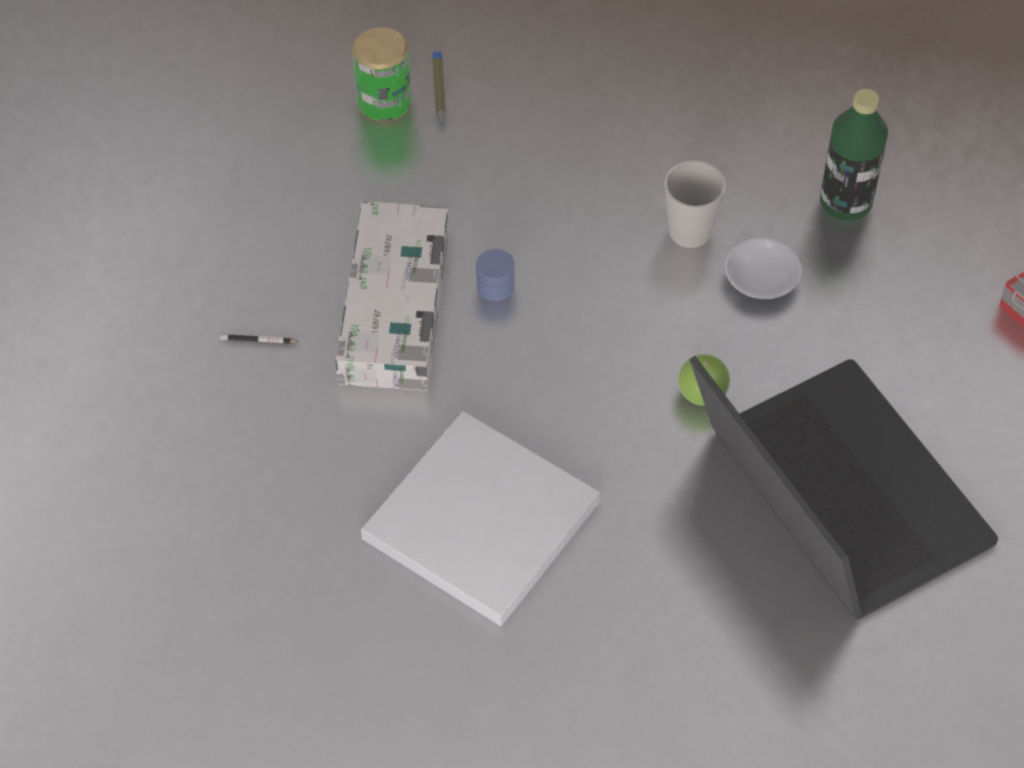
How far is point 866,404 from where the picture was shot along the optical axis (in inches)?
100.33

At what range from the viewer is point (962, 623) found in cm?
239.3

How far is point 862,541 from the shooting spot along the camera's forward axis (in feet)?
8.00

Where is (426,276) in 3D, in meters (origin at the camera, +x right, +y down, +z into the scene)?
(-0.106, -0.134, 2.612)

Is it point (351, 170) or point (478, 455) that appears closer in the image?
point (478, 455)

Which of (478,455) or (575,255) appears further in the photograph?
(575,255)

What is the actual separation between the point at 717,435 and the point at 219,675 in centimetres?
65.8

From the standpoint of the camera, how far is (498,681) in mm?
2356

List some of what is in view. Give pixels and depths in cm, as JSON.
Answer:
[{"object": "can", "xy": [382, 73], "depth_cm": 274.3}, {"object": "box", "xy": [393, 296], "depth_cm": 259.5}]

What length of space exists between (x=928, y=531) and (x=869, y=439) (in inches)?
5.50

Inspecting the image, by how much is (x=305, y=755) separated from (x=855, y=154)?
100.4 cm

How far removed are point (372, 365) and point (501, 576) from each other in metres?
0.32

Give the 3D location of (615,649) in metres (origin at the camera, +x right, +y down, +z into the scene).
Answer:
(0.117, 0.301, 2.377)

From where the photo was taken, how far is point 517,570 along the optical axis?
7.896 ft

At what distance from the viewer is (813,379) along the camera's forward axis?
8.430 feet

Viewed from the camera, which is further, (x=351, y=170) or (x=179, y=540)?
(x=351, y=170)

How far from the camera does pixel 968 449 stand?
252.5 centimetres

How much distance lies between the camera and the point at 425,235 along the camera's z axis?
2.65m
